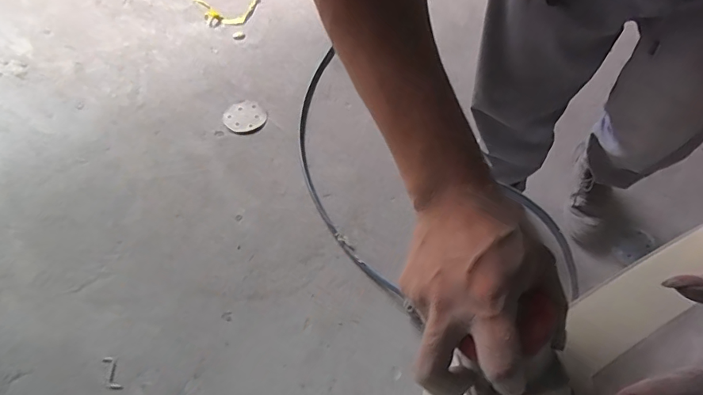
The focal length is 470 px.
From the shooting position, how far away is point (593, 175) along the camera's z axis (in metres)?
0.959

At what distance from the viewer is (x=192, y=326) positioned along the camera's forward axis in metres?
1.013

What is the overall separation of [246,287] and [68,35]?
1.017m

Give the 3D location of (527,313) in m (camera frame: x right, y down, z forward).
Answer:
(0.105, 0.069, 0.264)

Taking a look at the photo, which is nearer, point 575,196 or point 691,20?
point 691,20

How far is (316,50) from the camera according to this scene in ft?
4.647

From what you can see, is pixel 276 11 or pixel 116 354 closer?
pixel 116 354

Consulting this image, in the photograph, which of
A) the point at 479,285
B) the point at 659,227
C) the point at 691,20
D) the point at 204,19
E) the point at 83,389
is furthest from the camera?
the point at 204,19

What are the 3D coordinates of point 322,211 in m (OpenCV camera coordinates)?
(-0.066, 0.037, 1.142)

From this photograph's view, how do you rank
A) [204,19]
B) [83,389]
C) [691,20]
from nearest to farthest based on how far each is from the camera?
[691,20] < [83,389] < [204,19]

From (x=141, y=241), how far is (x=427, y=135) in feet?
3.263

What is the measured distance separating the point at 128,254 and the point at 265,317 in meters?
0.363

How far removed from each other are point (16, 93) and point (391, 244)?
43.68 inches

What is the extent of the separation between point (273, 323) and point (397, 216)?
37.2cm

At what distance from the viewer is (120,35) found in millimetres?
1531

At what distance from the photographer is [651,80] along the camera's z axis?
1.800ft

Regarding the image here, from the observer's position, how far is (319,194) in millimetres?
1168

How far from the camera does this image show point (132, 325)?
1023 millimetres

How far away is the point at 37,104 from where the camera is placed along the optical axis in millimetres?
1358

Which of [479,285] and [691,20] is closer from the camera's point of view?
[479,285]

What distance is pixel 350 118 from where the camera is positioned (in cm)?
129.1

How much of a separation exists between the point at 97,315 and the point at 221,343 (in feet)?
0.905

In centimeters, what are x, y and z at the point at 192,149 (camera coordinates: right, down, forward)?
(-40.7, -12.2, 127.3)
